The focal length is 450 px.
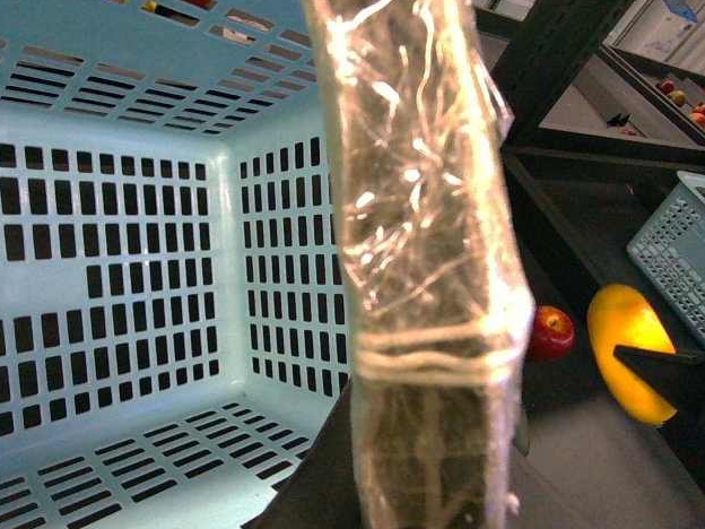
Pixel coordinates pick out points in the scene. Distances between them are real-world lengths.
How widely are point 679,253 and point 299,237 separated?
3.159ft

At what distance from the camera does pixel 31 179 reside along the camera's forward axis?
0.831 feet

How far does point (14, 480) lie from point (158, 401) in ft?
0.28

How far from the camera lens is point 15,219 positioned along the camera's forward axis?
0.819 ft

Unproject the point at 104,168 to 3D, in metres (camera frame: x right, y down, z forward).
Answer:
(-0.153, -0.059, 0.277)

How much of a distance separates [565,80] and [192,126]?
88.3cm

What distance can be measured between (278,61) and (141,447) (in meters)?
0.23

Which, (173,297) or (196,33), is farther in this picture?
(173,297)

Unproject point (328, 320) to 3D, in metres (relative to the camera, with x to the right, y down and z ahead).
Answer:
(-0.015, 0.035, 0.278)

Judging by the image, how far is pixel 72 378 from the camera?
269mm

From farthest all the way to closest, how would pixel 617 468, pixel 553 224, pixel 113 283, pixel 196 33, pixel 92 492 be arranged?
pixel 553 224 > pixel 617 468 > pixel 113 283 > pixel 92 492 > pixel 196 33

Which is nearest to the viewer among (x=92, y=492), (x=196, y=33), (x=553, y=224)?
(x=196, y=33)

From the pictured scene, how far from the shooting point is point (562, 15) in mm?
771

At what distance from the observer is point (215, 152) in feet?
1.07

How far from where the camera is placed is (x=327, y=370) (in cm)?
29.3

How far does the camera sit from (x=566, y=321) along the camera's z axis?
0.67 m

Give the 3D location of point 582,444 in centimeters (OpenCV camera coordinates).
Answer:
(31.7, 24.9, 61.3)

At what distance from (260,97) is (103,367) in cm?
19.1

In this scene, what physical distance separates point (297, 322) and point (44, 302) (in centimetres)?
15.0

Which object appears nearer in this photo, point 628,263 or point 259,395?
point 259,395

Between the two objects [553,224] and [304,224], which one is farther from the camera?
[553,224]

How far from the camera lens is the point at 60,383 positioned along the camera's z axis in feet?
0.87

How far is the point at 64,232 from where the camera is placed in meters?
0.27
